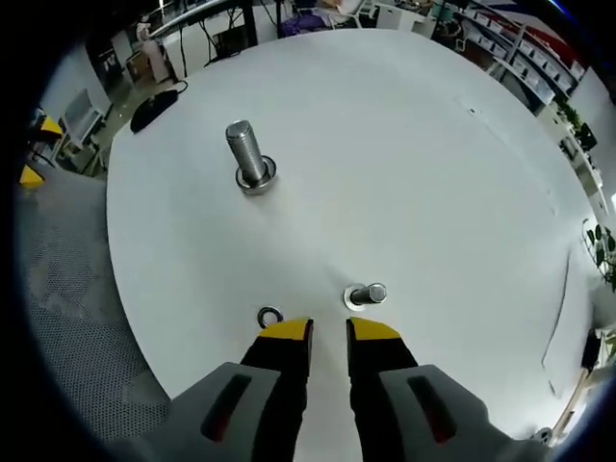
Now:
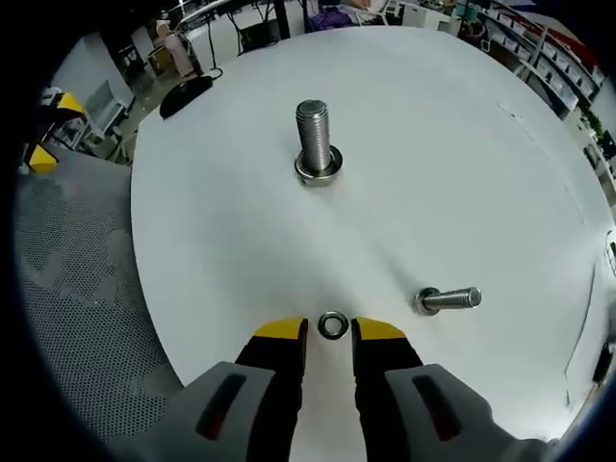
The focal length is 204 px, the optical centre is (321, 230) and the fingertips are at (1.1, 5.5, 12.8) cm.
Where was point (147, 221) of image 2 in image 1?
[123, 232]
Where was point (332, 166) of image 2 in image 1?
[267, 176]
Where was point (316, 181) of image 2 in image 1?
[254, 190]
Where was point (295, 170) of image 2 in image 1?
[236, 182]
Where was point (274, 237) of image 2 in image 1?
[221, 242]
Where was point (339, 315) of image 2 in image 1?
[276, 309]
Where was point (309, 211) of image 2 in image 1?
[250, 218]
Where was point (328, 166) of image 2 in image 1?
[263, 175]
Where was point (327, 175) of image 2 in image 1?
[263, 184]
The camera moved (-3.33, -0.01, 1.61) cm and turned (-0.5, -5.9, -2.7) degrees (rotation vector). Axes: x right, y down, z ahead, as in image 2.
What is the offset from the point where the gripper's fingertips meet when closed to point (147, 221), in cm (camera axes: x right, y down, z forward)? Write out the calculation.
Same point in image 1: (123, 232)
Lens distortion: too large to triangulate
Depth ≈ 16.3 cm
Right of the camera ≈ -19.2 cm
Down from the camera ≈ -0.9 cm
From the fingertips = (right, down, depth) − fingertips = (-19.2, -0.9, 16.3) − (1.1, 5.5, 12.8) = (-20.3, -6.4, 3.5) cm
Is that point where the fingertips would close? no
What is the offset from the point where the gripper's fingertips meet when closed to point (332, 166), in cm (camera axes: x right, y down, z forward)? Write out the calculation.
Same point in image 1: (267, 176)
Lens distortion: small
With the camera's turn undone = (267, 176) rotated by (0.5, 5.9, 2.7) degrees = (291, 173)
Disparity in x = 291 − 332 = -41 px
Pixels from centre = 291 − 321 = -30 px
Depth = (focal length × move right − pixels from centre × move ahead) ÷ disparity = (204 × (-3.33) − (-30) × 1.61) ÷ (-41) = (-679.32 − (-48.3)) ÷ (-41) = -631.02 ÷ (-41) = 15.4 cm
Right of the camera = (x − centre x) × depth ÷ focal length = (332 − 321) × 15.4 ÷ 204 = 0.8 cm
Down from the camera = (y − centre y) × depth ÷ focal length = (166 − 230) × 15.4 ÷ 204 = -4.8 cm
From the fingertips = (right, down, depth) − fingertips = (0.8, -4.8, 15.4) − (1.1, 5.5, 12.8) = (-0.3, -10.3, 2.6) cm
Is that point where the fingertips would close? no
